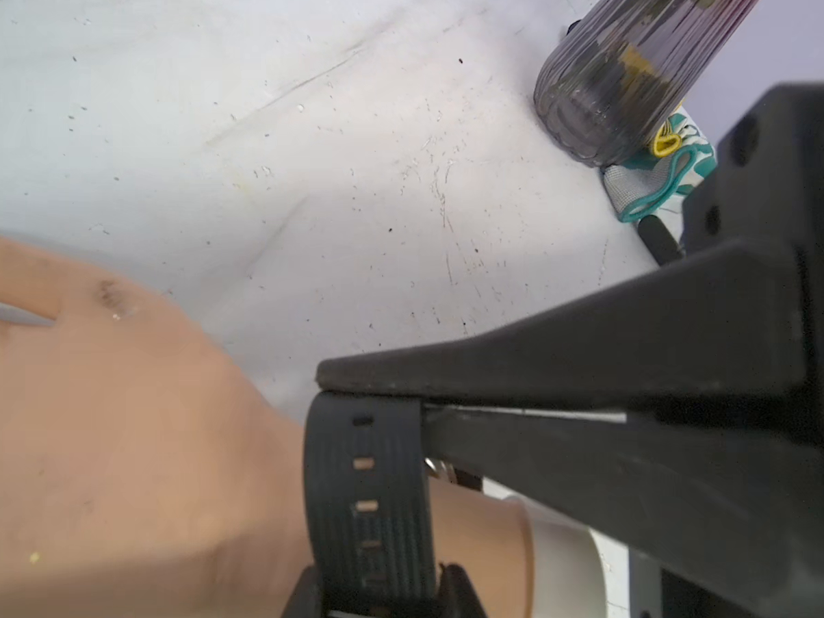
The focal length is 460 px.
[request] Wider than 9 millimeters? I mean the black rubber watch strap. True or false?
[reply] True
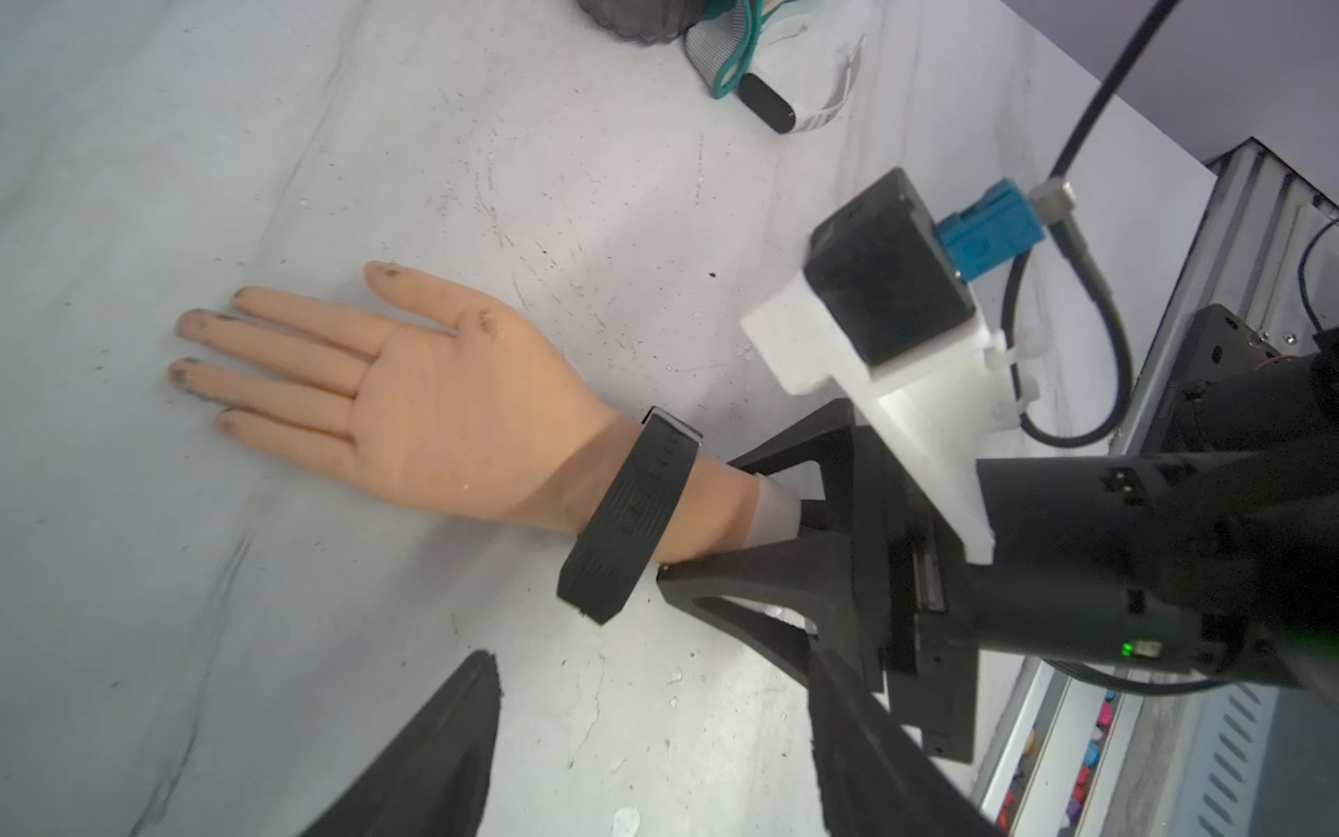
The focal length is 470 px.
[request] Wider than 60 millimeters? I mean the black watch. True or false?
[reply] False
